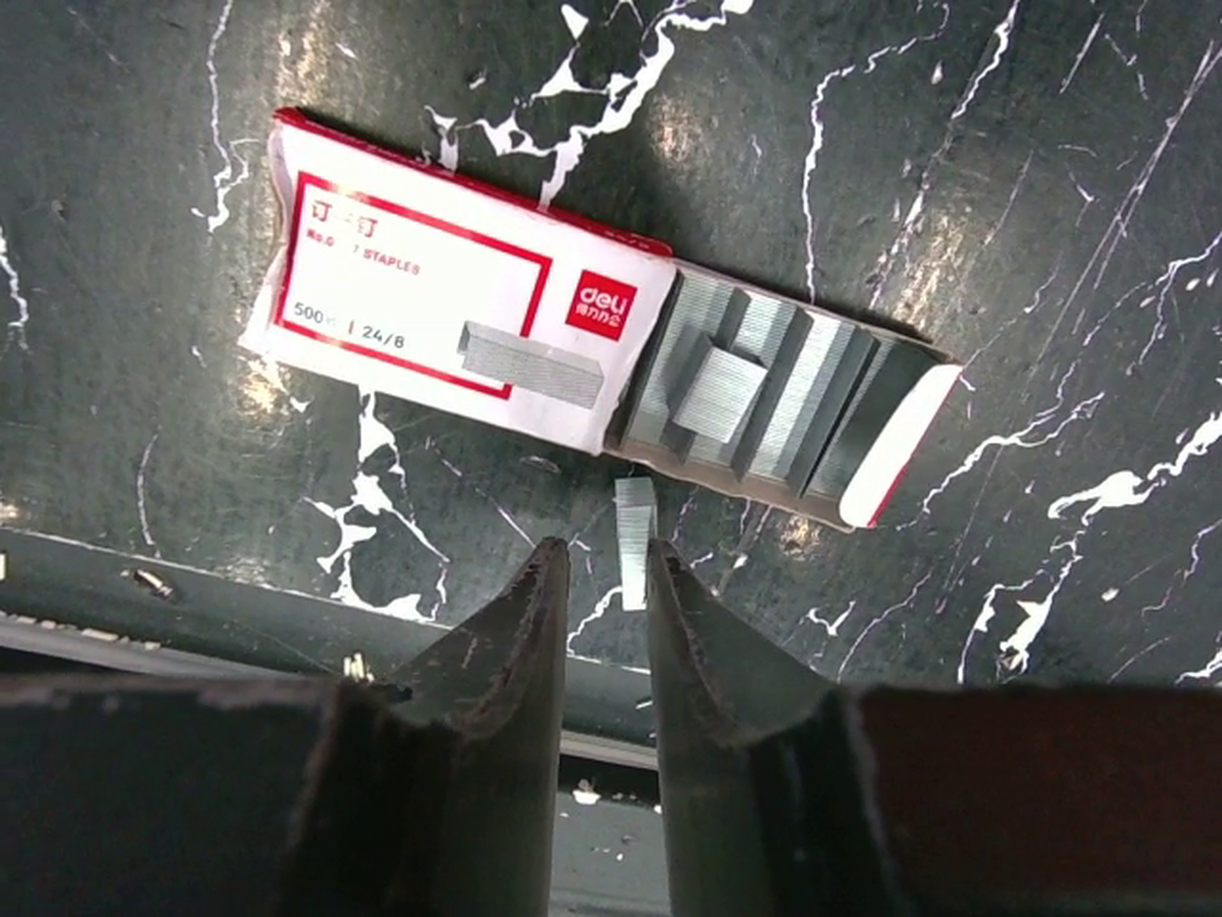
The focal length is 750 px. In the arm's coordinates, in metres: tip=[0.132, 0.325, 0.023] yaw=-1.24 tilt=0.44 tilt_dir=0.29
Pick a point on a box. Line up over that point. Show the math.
Box: at (422, 285)
Going straight down, the gripper lands at: (609, 529)
Offset right in the image ≈ -0.031 m
Offset up in the image ≈ 0.055 m
Image right, in the arm's axes = (cos(yaw), sin(yaw)) = (cos(-1.24), sin(-1.24)) = (0.325, -0.946)
Image up, in the arm's axes = (-sin(yaw), cos(yaw)) = (0.946, 0.325)
Move = offset right · image right + offset up · image up = -0.031 · (0.325, -0.946) + 0.055 · (0.946, 0.325) = (0.042, 0.047) m
Target = tip + move = (0.132, 0.325) + (0.042, 0.047) = (0.174, 0.372) m
Length of the move = √(0.042² + 0.047²) = 0.063 m
Lined up before the move (within 0.02 m)? 0.063 ≥ 0.02, so no
